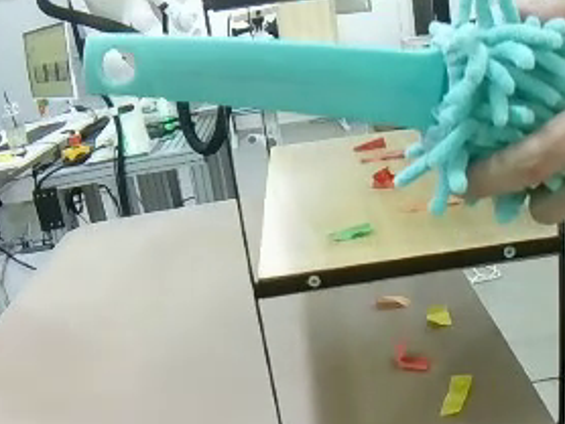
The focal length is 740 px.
Q: From where the camera stands, is the surface at (61,153) or the surface at (342,240) closer?
A: the surface at (342,240)
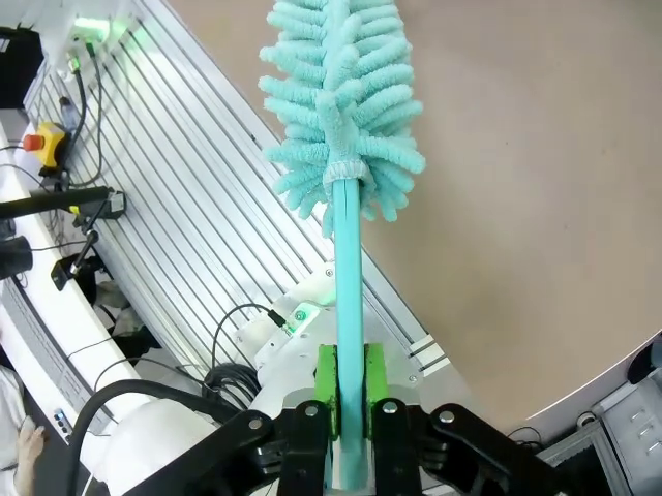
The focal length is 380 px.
Q: From where the camera stands, is the duster near (341,115) or the surface at (179,309) closer?
A: the duster near (341,115)
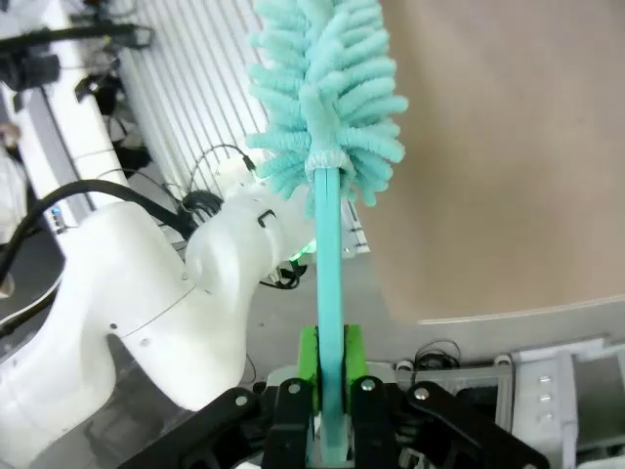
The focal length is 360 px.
Q: From where the camera stands, is the surface at (300,91) or the surface at (597,242) closer?
A: the surface at (300,91)
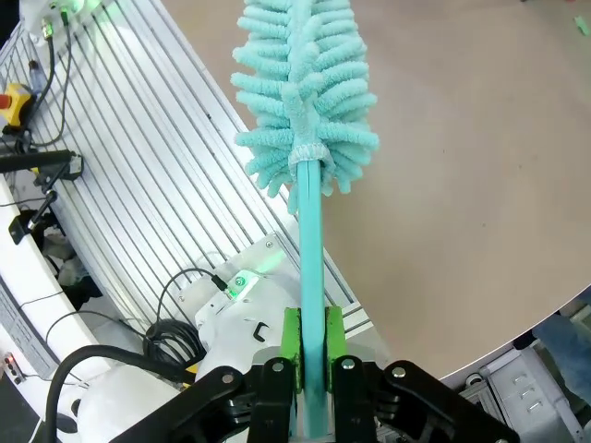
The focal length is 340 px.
Q: From where the camera stands, is the turquoise fluffy duster near (305,92) or the surface at (36,137) closer?
A: the turquoise fluffy duster near (305,92)
